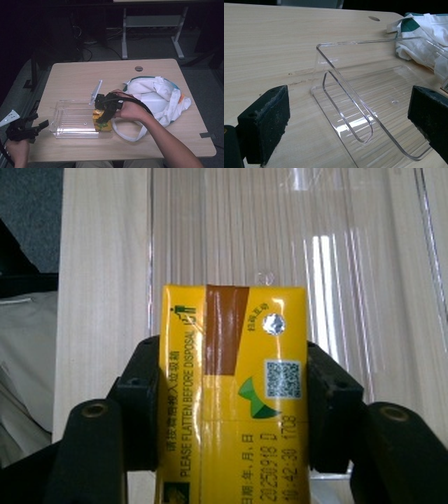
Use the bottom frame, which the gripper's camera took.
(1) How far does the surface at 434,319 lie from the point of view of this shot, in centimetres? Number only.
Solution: 24.9
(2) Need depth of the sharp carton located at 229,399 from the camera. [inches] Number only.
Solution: 3.1
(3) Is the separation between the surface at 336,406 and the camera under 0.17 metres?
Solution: Yep.
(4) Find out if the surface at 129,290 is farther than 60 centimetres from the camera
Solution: Nope.
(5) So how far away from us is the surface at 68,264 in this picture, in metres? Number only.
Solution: 0.236
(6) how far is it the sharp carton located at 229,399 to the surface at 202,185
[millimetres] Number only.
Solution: 233
